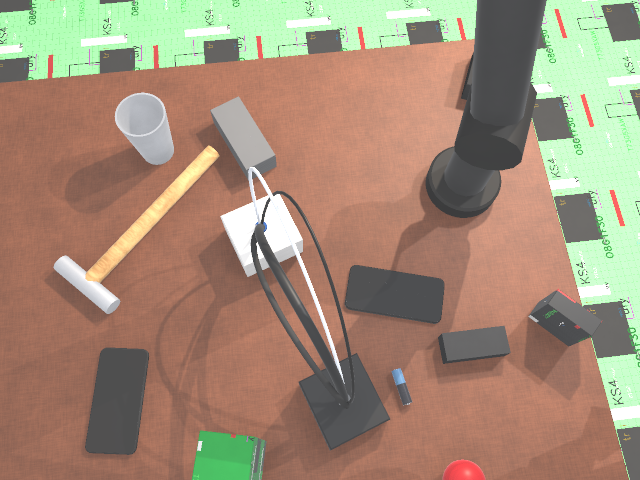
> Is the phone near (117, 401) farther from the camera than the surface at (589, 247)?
No
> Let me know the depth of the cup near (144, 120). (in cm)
96.3cm
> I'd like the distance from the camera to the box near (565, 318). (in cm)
84.0cm
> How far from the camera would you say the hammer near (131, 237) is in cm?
92.6cm
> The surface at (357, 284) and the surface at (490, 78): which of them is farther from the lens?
The surface at (357, 284)
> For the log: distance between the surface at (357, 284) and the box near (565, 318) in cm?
29.6cm
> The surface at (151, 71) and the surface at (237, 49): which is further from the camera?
The surface at (237, 49)
